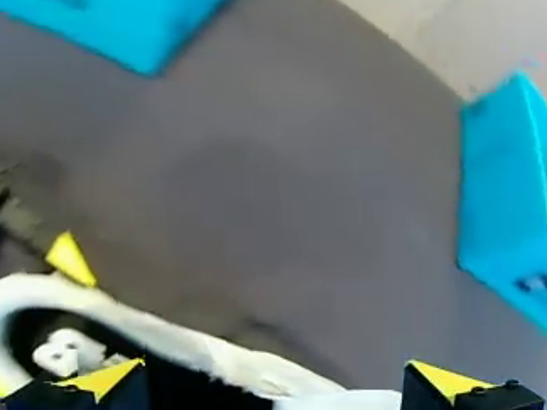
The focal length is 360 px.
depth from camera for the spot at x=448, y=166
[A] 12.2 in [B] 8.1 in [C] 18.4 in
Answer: C
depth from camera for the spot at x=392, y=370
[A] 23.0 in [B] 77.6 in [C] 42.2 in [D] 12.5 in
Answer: D
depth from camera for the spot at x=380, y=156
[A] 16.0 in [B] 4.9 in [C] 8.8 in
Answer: A
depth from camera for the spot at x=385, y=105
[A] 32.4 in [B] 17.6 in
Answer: B
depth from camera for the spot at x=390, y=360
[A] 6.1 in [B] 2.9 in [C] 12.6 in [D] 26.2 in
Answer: C
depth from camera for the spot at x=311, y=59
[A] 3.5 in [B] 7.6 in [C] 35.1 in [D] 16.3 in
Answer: D
